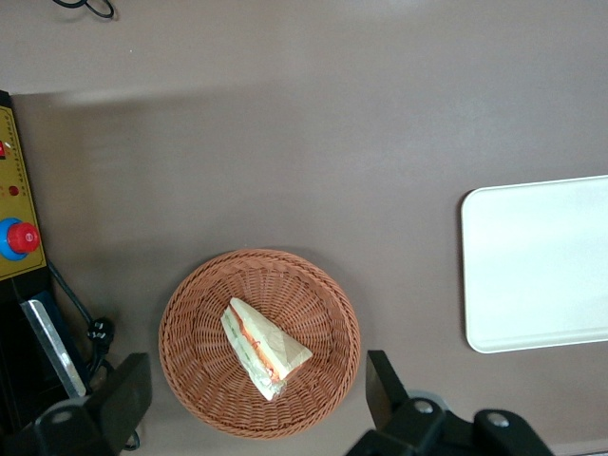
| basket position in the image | (195, 304) |
